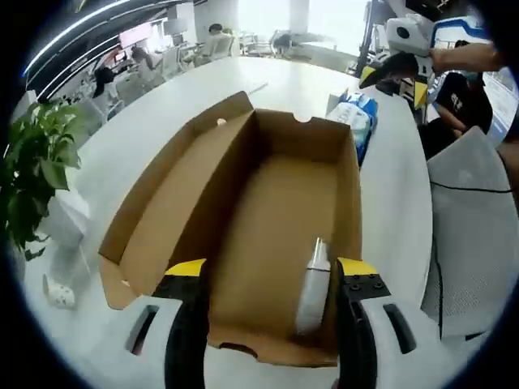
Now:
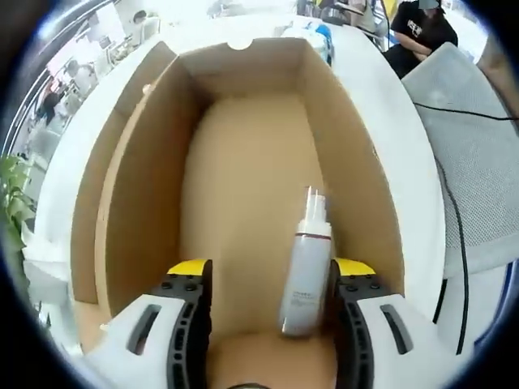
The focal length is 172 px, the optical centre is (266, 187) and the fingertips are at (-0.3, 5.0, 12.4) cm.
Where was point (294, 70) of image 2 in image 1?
[336, 148]
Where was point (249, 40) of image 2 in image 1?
[308, 117]
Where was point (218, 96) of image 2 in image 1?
[275, 149]
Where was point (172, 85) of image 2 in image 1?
[245, 133]
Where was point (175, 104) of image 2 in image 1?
[244, 149]
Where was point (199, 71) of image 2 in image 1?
[266, 127]
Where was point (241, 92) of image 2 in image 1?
[293, 153]
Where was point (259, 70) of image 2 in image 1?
[311, 141]
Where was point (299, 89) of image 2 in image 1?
[337, 164]
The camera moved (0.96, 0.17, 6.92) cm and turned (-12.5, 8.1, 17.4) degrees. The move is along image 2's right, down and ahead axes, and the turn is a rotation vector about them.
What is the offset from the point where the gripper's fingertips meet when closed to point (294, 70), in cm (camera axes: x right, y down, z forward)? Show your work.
Same point in image 1: (336, 148)
Lens distortion: too large to triangulate
Depth ≈ 17.5 cm
Right of the camera ≈ 3.5 cm
Down from the camera ≈ -14.6 cm
Offset = (right, down, depth) - fingertips = (3.5, -14.6, 17.5) - (-0.3, 5.0, 12.4) = (3.8, -19.6, 5.1) cm
Would closing now pinch that exact spot? no
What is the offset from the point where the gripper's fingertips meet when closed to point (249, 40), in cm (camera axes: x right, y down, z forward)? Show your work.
Same point in image 1: (308, 117)
Lens distortion: too large to triangulate
Depth ≈ 13.5 cm
Right of the camera ≈ -1.9 cm
Down from the camera ≈ -16.0 cm
Offset = (right, down, depth) - fingertips = (-1.9, -16.0, 13.5) - (-0.3, 5.0, 12.4) = (-1.6, -21.0, 1.1) cm
Would closing now pinch that exact spot? no
